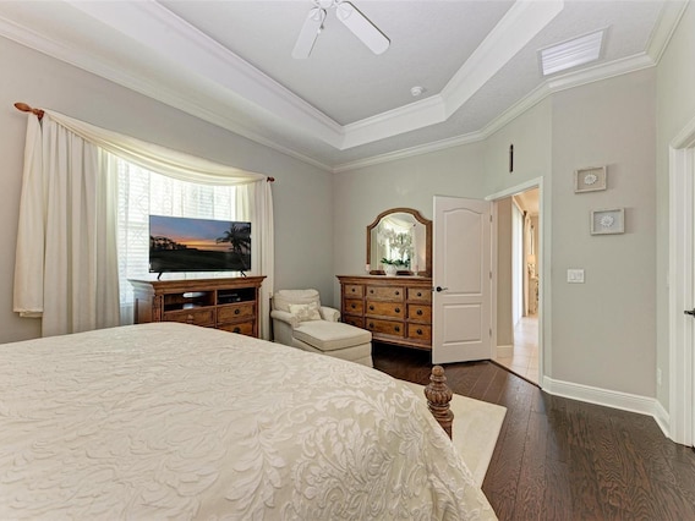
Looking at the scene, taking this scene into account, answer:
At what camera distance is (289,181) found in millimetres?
4421

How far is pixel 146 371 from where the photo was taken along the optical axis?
45.1 inches

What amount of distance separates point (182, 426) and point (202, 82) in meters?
2.94

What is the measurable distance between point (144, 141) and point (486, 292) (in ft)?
13.2

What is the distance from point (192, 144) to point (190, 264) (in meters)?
1.26

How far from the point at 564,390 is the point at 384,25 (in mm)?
3466

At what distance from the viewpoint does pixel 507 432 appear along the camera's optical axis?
7.28ft

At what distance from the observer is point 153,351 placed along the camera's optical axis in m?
1.38

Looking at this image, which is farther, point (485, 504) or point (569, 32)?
point (569, 32)

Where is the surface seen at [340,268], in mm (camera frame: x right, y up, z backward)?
(-104, -130, -5118)

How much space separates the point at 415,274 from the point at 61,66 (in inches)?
157

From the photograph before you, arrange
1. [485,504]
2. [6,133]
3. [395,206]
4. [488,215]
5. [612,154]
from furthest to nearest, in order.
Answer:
1. [395,206]
2. [488,215]
3. [612,154]
4. [6,133]
5. [485,504]

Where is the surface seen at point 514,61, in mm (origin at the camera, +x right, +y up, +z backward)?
(1357, 1612, -2525)

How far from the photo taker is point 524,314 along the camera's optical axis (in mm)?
7260

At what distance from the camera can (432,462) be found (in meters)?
1.04

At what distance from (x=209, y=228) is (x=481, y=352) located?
11.4 feet

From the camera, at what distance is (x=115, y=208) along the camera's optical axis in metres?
2.69

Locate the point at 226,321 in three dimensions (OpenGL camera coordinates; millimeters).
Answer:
(-1213, -611, -3169)

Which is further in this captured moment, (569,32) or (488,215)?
(488,215)

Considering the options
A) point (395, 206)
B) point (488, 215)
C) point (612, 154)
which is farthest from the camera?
point (395, 206)

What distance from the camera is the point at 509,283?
4071 mm

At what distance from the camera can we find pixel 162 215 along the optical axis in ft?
9.77

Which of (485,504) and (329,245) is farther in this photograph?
(329,245)
